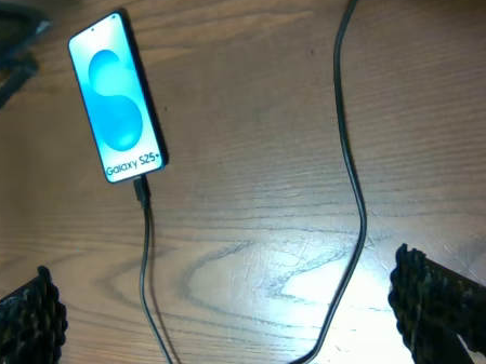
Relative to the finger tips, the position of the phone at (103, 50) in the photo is higher.
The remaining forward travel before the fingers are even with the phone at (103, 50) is 11 inches.
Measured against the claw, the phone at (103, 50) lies left.
